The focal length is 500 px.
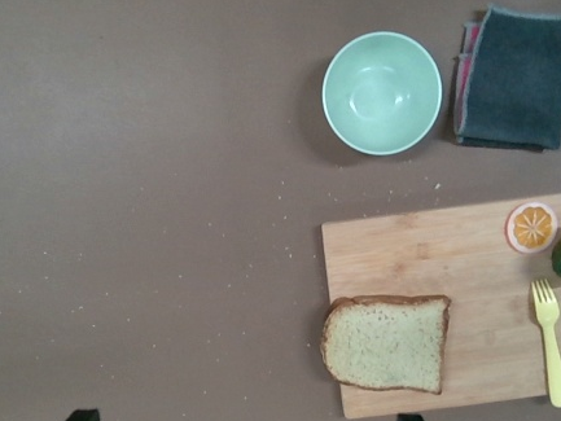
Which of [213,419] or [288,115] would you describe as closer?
[288,115]

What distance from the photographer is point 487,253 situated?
1.846 feet

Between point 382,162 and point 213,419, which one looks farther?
point 213,419

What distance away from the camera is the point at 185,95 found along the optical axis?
0.569 metres

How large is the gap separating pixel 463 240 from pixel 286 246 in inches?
7.87

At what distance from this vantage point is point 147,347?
59.9 centimetres

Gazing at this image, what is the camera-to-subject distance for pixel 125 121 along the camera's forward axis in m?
0.573

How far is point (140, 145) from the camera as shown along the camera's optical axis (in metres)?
0.576

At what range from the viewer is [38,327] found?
0.601 m

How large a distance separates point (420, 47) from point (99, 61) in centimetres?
34.5

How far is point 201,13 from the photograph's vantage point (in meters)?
0.560

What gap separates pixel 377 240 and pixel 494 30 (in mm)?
253

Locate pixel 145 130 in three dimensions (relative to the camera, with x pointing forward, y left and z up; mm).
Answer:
(574, 152, 90)

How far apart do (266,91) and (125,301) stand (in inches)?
11.63

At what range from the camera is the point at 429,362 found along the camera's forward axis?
0.559 metres

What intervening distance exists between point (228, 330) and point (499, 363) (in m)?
0.323

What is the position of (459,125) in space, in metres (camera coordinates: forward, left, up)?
(0.539, -0.191, 0.091)

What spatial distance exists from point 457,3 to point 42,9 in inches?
17.84

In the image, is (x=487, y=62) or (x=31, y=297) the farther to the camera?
(x=31, y=297)

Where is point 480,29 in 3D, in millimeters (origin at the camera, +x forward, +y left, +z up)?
(536, -210, 190)

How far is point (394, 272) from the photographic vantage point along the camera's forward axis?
22.41 inches
